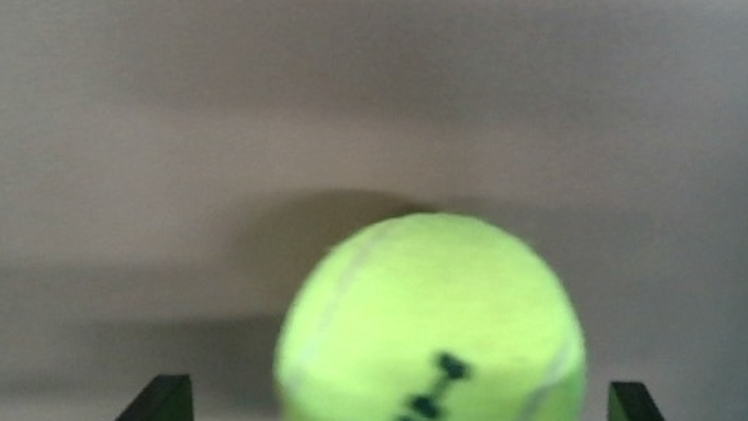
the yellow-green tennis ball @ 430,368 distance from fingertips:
3.1cm.
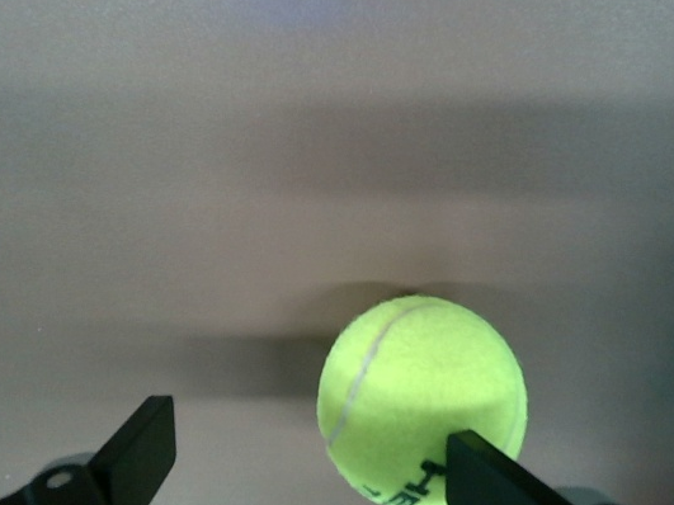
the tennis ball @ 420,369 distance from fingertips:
4.3cm.
